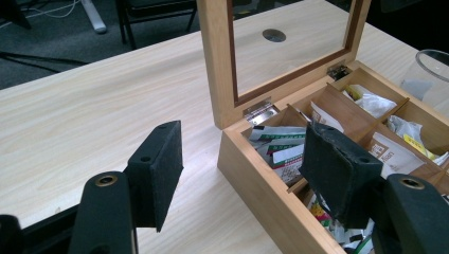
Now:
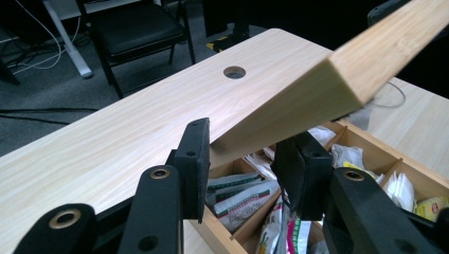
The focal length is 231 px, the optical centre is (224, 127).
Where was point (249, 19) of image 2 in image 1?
out of view
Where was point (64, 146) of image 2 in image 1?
[90, 82]
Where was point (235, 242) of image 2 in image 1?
[293, 196]
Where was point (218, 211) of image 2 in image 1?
[276, 160]
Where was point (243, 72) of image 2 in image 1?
[282, 37]
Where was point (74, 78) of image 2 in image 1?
[87, 32]
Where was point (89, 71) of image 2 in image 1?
[103, 26]
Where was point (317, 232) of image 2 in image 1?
hidden
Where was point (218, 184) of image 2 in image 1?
[273, 134]
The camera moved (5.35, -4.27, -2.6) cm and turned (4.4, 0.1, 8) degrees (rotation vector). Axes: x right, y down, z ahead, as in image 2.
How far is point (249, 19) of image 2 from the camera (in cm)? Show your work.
Match in image 1: out of view, so can't triangulate
Depth ≈ 159.7 cm
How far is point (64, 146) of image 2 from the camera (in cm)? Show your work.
Match in image 1: (90, 82)
Lens distortion: small
With the camera's turn undone = (90, 82) rotated by (-4.4, -0.1, -8) degrees = (87, 119)
Parallax in y = 119 − 146 = -27 px
Pixels from centre = 119 − 127 = -8 px
Depth = (focal length × move down − pixels from centre × move ahead) ÷ parallax = (231 × (-4.27) − (-8) × (-2.6)) ÷ (-27) = (-986.37 − 20.8) ÷ (-27) = -1007.17 ÷ (-27) = 37.3 cm
